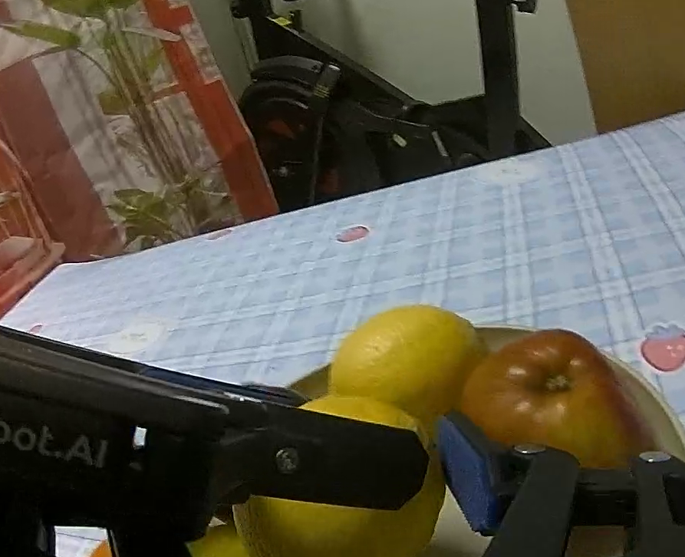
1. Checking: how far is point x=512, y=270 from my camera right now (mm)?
314
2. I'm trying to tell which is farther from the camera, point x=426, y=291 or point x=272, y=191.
point x=272, y=191
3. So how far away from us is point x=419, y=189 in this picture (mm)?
462
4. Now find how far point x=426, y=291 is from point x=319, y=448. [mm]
237
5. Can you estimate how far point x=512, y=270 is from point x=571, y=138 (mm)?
949
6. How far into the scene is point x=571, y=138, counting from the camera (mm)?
1129
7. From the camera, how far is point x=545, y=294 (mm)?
285
